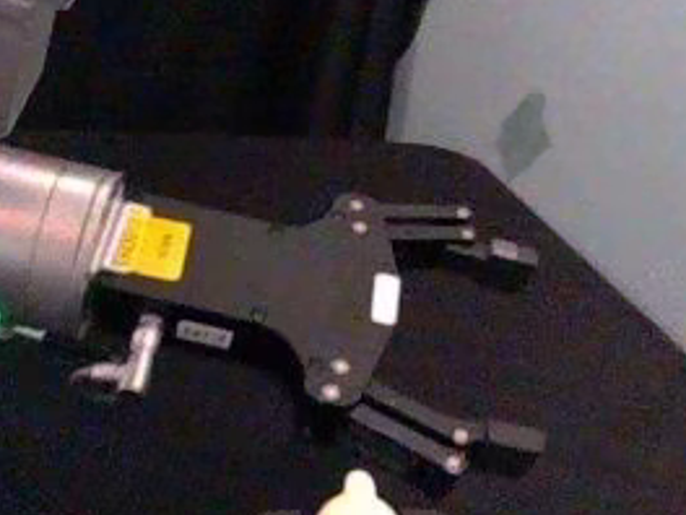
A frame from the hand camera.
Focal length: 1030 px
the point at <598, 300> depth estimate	65.6cm
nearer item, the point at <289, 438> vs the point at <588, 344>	the point at <289, 438>
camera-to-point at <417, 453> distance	30.9cm
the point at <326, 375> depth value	31.3cm
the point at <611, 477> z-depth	50.3cm
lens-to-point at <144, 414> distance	48.0cm
